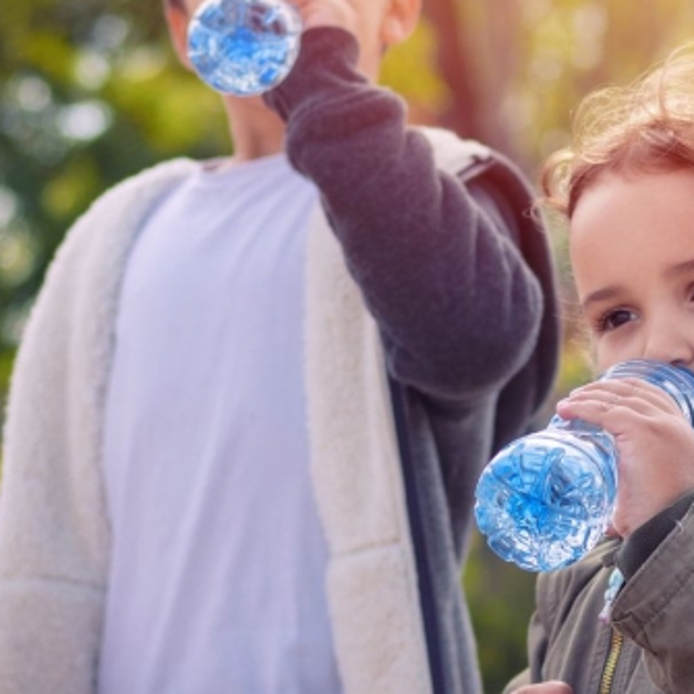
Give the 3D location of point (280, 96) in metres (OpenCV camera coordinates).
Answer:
(-0.08, -0.32, 2.48)

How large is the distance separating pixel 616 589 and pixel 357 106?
33.5 inches

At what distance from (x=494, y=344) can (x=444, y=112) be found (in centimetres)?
871

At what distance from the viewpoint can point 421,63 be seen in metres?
10.8

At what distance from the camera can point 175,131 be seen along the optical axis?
23.7 m

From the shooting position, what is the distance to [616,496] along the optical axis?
5.79 ft

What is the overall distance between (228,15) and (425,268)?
41cm

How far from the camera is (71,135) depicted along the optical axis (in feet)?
84.7

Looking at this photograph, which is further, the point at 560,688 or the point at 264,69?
the point at 264,69

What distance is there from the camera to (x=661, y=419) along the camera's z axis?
1.76 metres

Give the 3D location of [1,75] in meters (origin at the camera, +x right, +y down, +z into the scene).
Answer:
(-3.89, -3.05, 21.94)

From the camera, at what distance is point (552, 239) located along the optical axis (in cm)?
282

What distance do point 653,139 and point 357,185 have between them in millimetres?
457

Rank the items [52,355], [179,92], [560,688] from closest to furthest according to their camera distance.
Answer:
[560,688] < [52,355] < [179,92]

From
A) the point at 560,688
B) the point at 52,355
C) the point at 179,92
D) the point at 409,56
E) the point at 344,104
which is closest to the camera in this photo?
the point at 560,688

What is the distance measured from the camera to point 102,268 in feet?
9.45

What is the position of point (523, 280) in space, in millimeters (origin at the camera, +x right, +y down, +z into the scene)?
(233, -88, 2562)

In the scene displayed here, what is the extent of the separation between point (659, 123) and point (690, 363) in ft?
0.98

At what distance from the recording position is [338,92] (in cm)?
243

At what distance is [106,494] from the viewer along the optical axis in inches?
109

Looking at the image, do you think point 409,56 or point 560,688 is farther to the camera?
point 409,56

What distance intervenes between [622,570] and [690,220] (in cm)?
42

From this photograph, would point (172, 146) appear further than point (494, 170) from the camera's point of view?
Yes
